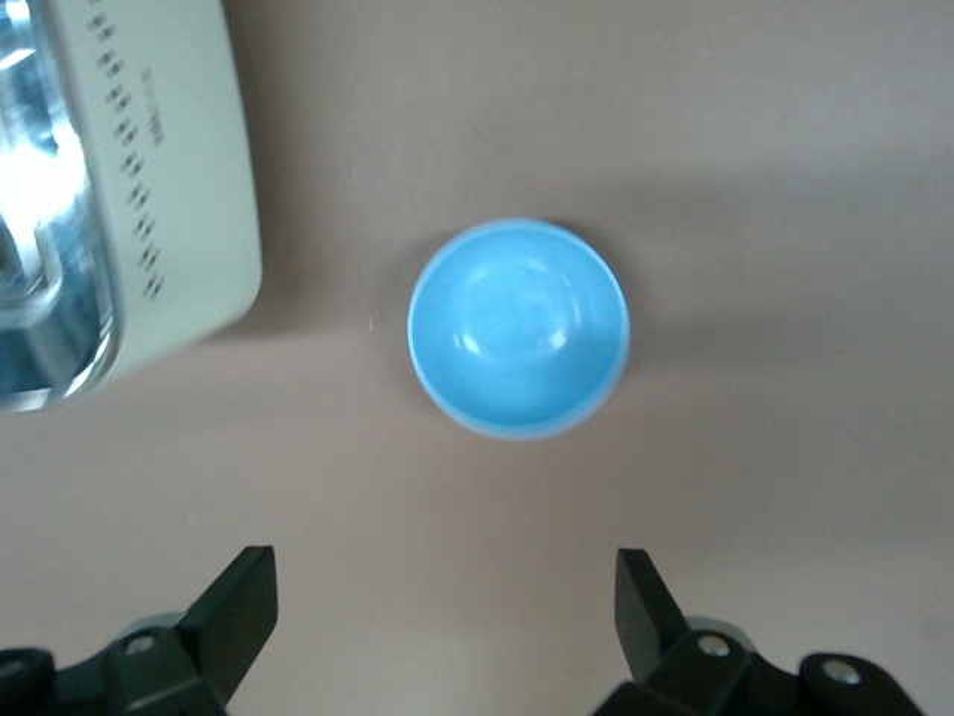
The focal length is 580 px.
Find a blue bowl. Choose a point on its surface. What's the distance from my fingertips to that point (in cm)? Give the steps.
Where the fingertips would meet: at (445, 583), depth: about 16.4 cm
Blue bowl: at (517, 319), depth: about 38.5 cm
Forward = object depth - fingertip depth = 38.5 - 16.4 = 22.1 cm
Right of the fingertips: about 3.4 cm
Down from the fingertips: about -9.2 cm
Distance = sqrt(forward^2 + right^2 + down^2) = sqrt(22.1^2 + 3.4^2 + (-9.2)^2) = 24.2 cm
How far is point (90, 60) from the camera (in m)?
0.224
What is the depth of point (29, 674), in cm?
9.8
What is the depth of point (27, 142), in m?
0.216
